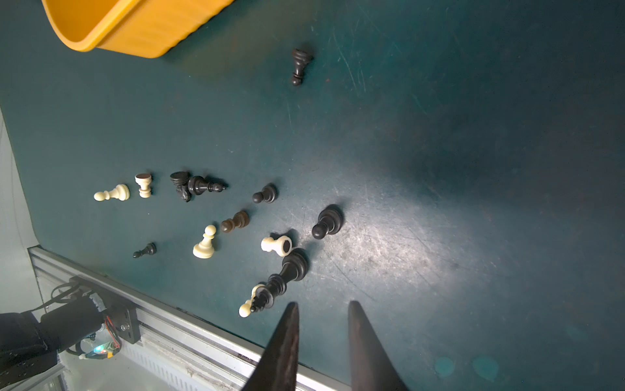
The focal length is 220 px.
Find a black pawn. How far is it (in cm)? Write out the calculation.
Position in the image: (268, 194)
Opposite edges: (255, 203), (275, 189)
Size in the image = sqrt((275 - 255)^2 + (203 - 189)^2) = 24 px
Real size: about 2.4 cm
Depth = focal length * real size / size in the image = 220 * 2.4 / 24 = 22.0 cm
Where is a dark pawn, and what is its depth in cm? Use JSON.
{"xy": [302, 59], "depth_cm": 16.9}
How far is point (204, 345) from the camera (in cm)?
30.1
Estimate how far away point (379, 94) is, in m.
0.161
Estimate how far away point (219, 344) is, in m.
0.290
